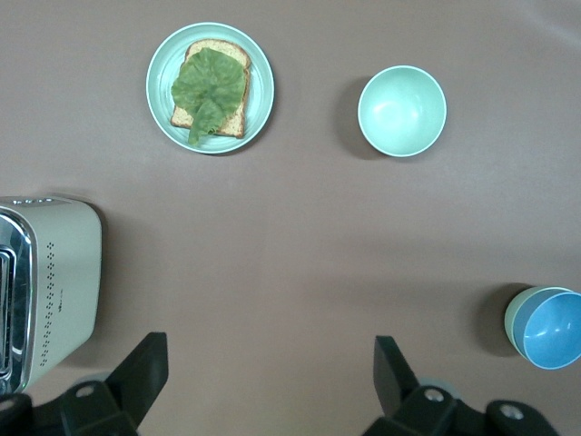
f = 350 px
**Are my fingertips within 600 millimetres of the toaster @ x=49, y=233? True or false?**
true

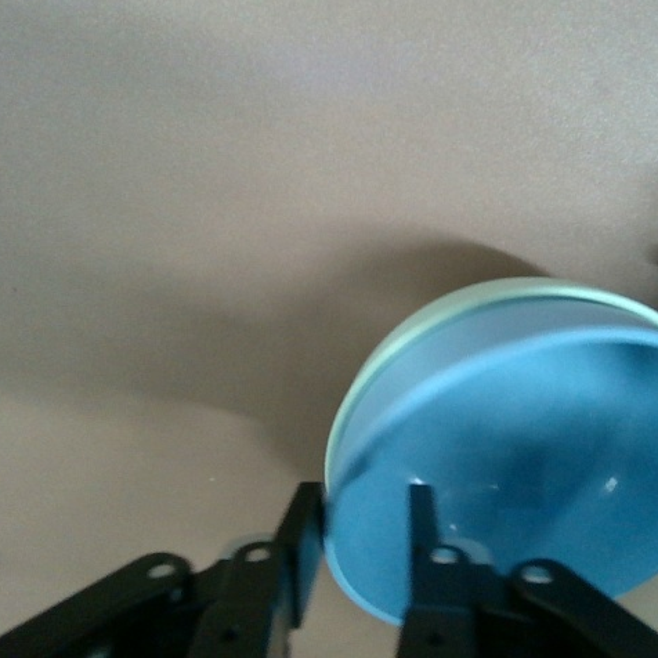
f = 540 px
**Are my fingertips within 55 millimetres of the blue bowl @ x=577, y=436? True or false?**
false

